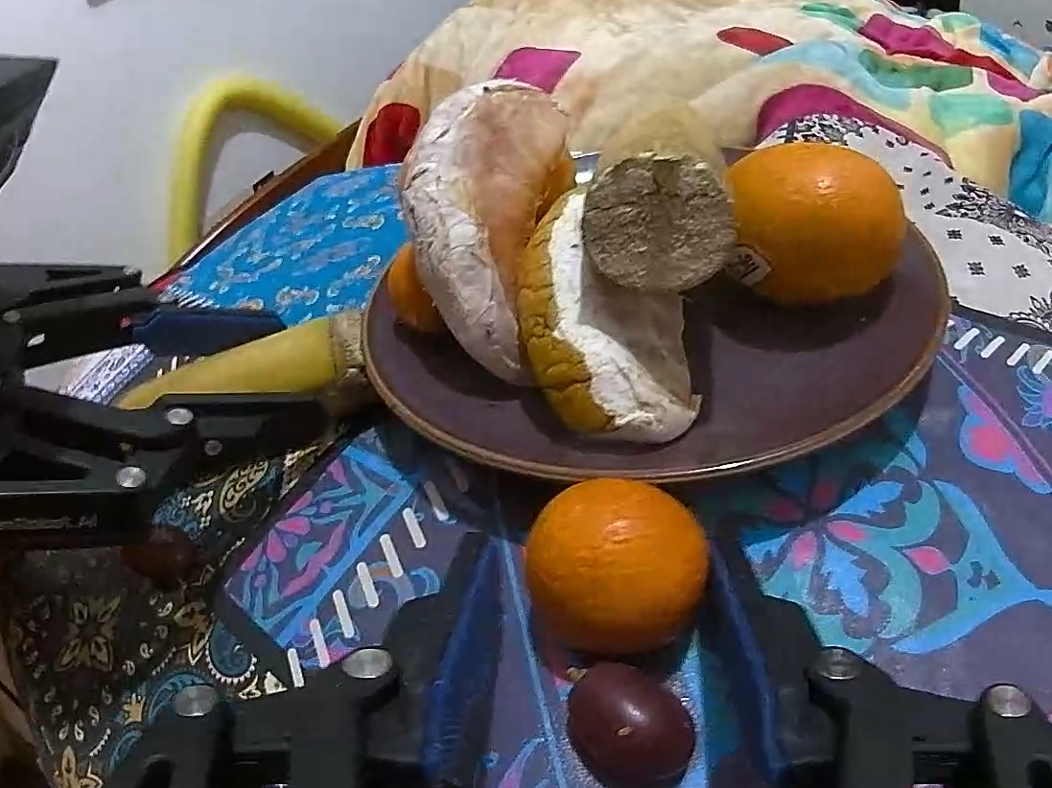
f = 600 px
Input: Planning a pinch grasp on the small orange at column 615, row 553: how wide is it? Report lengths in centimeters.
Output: 3.5
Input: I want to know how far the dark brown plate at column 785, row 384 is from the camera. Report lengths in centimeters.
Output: 15.7
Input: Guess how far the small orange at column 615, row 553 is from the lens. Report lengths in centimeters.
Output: 10.2
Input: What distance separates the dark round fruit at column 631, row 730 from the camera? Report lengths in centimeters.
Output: 9.5
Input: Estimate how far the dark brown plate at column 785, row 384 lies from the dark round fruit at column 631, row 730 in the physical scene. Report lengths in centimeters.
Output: 10.0
